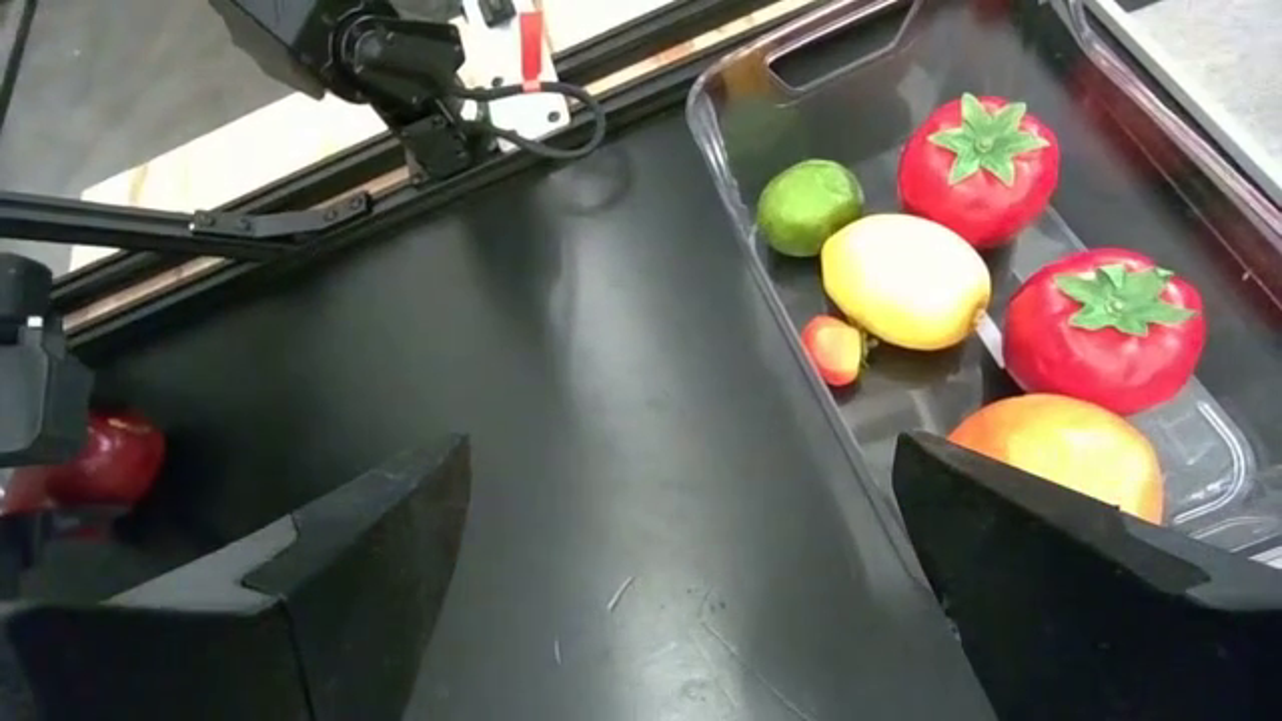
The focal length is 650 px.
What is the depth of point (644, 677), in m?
0.300
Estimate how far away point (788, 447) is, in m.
0.324
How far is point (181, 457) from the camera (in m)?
0.425
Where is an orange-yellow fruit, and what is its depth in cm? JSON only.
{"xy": [1058, 451], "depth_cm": 21.9}
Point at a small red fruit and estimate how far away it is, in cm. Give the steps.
Location: (836, 349)
Endpoints: (809, 321), (860, 372)
Apparent size = √((860 − 809)² + (372 − 321)²) = 72 px
Physical size ≈ 3.3 cm
Depth = focal length × physical size / apparent size = 650 × 3.3 / 72 = 29.8 cm
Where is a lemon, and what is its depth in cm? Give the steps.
Location: (906, 281)
Endpoints: (825, 240), (978, 316)
Apparent size = √((978 − 825)² + (316 − 240)²) = 171 px
Physical size ≈ 7.5 cm
Depth = focal length × physical size / apparent size = 650 × 7.5 / 171 = 28.5 cm
